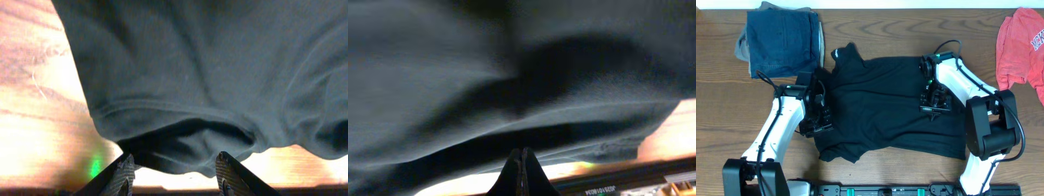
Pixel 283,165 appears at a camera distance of 272 mm.
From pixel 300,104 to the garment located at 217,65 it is 106 mm.
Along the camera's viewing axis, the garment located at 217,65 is 144 mm out.
